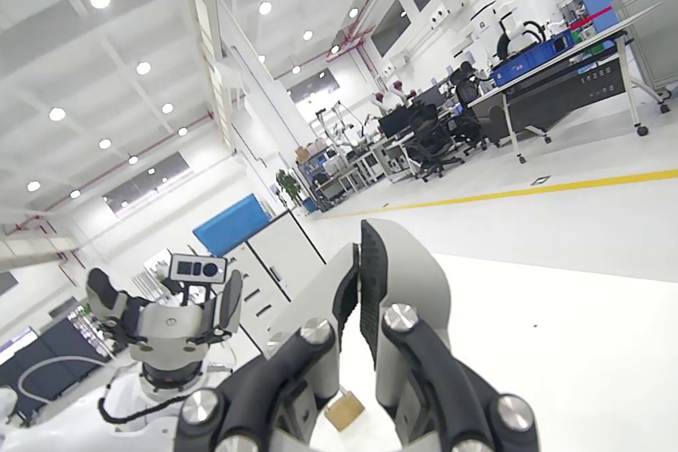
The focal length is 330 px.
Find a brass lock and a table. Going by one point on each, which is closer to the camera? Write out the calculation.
Brass lock: pixel (343, 410), depth ≈ 42.9 cm
Table: pixel (582, 375), depth ≈ 30.1 cm
Compare the depths: 30.1 < 42.9
Closer: table
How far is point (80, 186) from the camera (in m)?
6.051
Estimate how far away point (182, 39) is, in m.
4.593
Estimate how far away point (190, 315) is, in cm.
32.6
